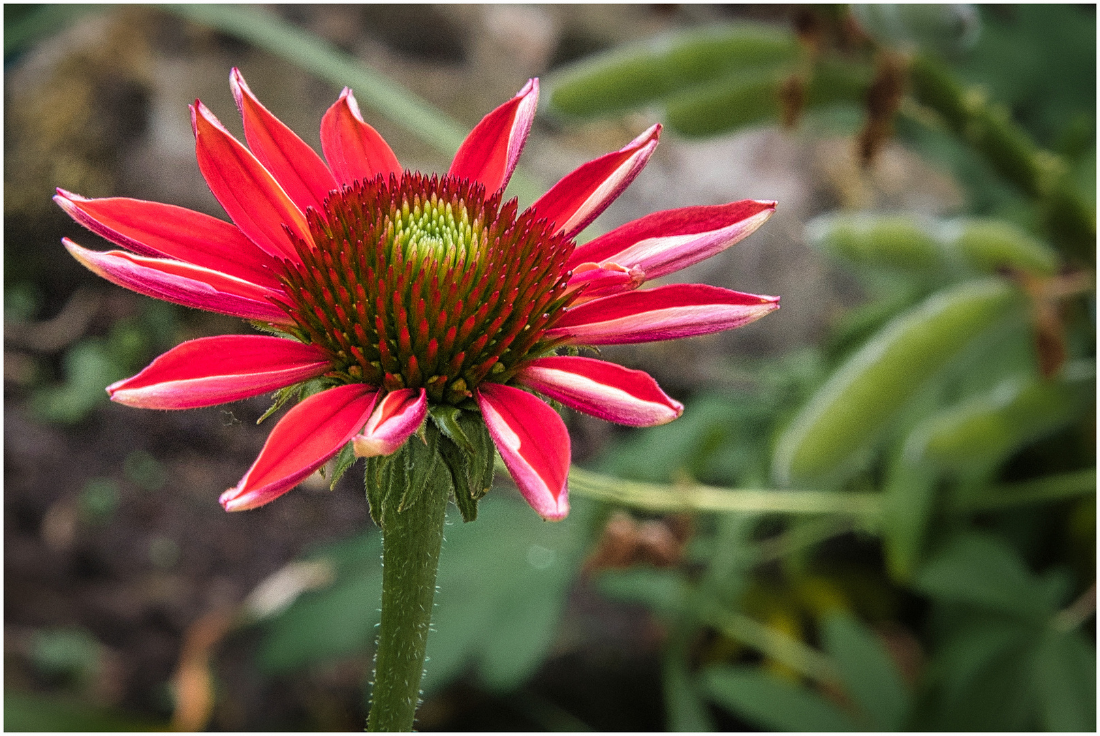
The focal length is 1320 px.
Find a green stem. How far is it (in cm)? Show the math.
Location: (406, 605)
Edge pixels: (391, 730), (443, 471)
Size in pixels = √((443 − 391)² + (730 − 471)²) = 264 px
Physical size ≈ 2.8 cm
Depth = focal length × physical size / size in pixels = 1320 × 2.8 / 264 = 14.0 cm
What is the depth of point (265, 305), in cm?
14.2
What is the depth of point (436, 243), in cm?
14.3
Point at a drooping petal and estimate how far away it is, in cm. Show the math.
Location: (660, 315)
Edge pixels: (548, 330), (776, 302)
Size in pixels = √((776 − 548)² + (330 − 302)²) = 230 px
Physical size ≈ 2.4 cm
Depth = focal length × physical size / size in pixels = 1320 × 2.4 / 230 = 13.8 cm
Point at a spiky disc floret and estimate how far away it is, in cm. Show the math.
Location: (427, 284)
Edge pixels: (284, 279), (572, 295)
Size in pixels = √((572 − 284)² + (295 − 279)²) = 288 px
Physical size ≈ 3.1 cm
Depth = focal length × physical size / size in pixels = 1320 × 3.1 / 288 = 14.2 cm
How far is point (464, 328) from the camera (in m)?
0.141
